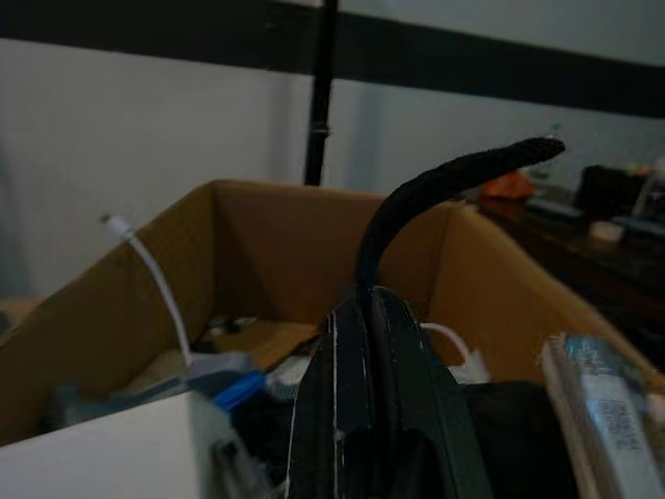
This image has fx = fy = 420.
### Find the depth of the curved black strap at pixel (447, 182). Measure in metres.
0.10 m

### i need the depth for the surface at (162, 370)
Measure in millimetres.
333 mm

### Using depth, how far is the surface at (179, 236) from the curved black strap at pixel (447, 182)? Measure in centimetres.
31 cm

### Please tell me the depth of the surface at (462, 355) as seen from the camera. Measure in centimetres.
38 cm

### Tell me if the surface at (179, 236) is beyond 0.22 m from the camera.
yes

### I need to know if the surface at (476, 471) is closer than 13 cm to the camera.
yes

